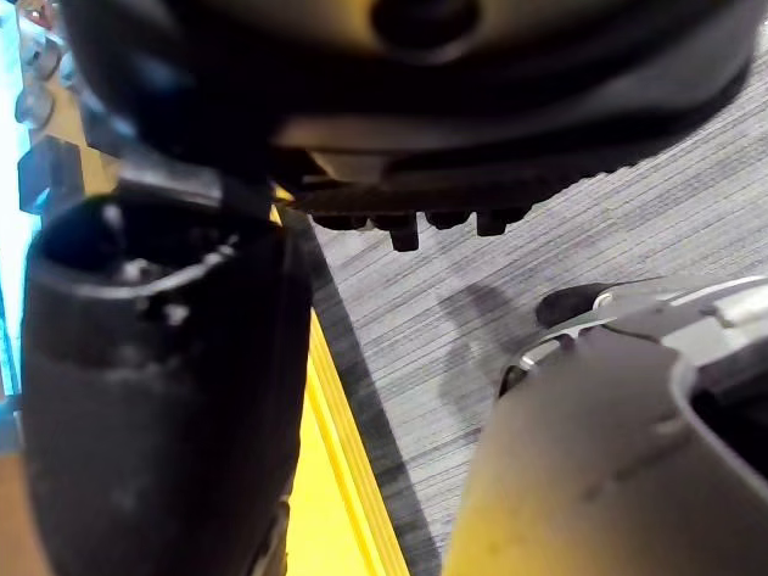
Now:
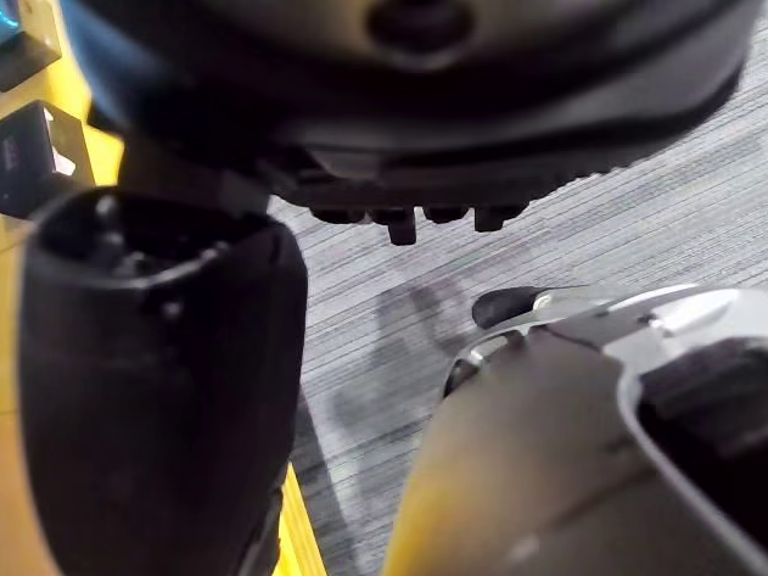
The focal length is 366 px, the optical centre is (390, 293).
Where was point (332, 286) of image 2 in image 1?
[397, 297]
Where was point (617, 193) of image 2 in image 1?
[692, 172]
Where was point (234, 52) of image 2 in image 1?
on the gripper
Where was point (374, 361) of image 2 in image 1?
[442, 366]
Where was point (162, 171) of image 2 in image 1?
moved
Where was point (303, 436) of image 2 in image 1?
[383, 438]
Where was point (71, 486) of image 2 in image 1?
on the gripper
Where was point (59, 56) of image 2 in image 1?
hidden
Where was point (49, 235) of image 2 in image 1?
on the gripper
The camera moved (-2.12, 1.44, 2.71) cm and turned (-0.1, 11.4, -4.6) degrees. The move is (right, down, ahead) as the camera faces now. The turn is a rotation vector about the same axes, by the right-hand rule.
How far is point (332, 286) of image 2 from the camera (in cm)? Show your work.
In image 1: (397, 297)
Lens distortion: small
With the camera's turn undone = (397, 297) rotated by (0.1, -11.4, 4.6) degrees = (323, 294)
Disparity in x = 323 - 332 = -9 px, too small to triangulate
Estimated depth: about 65.2 cm
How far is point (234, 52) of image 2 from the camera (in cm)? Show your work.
In image 1: it moves with the camera, so can't triangulate
Estimated depth: about 3.9 cm
